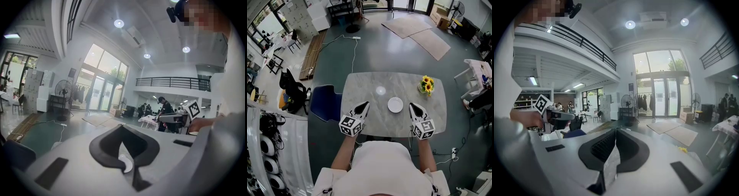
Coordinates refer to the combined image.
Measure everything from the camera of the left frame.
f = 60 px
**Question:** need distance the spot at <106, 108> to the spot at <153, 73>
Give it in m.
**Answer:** 4.95

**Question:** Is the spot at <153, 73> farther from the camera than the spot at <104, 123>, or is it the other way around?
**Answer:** spot at <153, 73>

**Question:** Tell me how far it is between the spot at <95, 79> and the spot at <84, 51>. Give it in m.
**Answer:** 1.78

